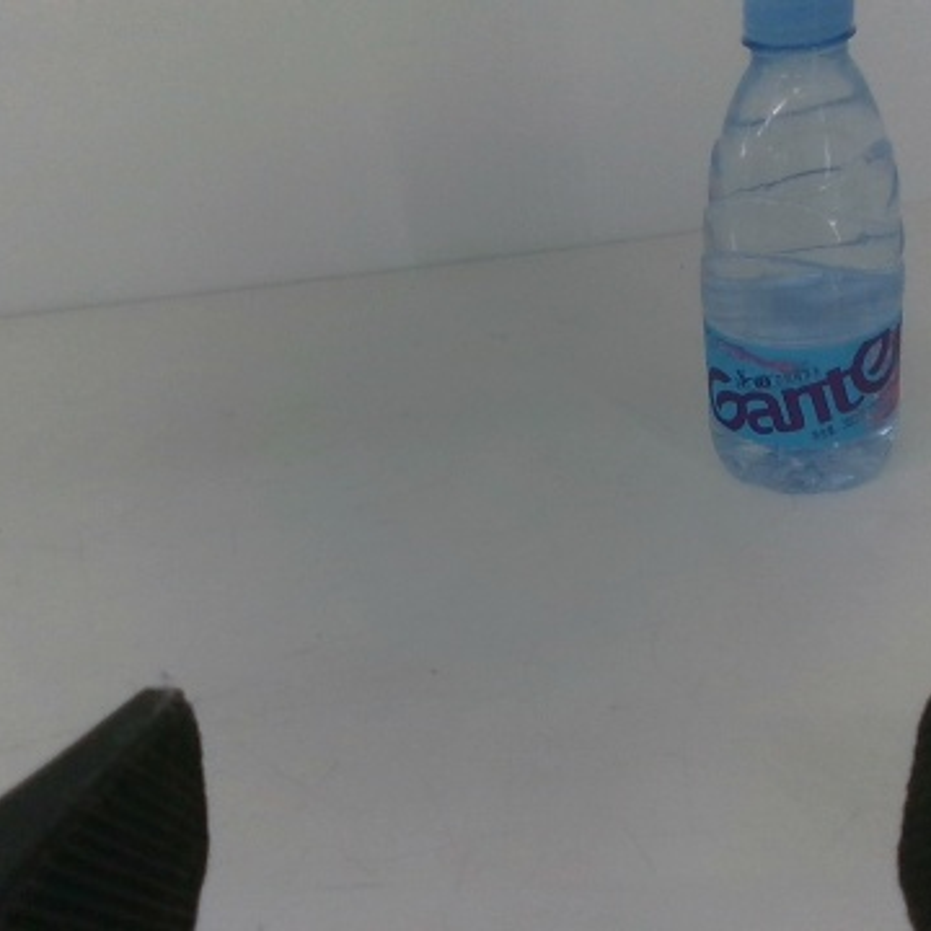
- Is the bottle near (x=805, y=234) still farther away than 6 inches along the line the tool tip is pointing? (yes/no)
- Yes
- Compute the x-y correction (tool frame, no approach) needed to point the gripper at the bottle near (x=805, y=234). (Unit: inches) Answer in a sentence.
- The offset is 3.6 inches to the right and 0.6 inches up.
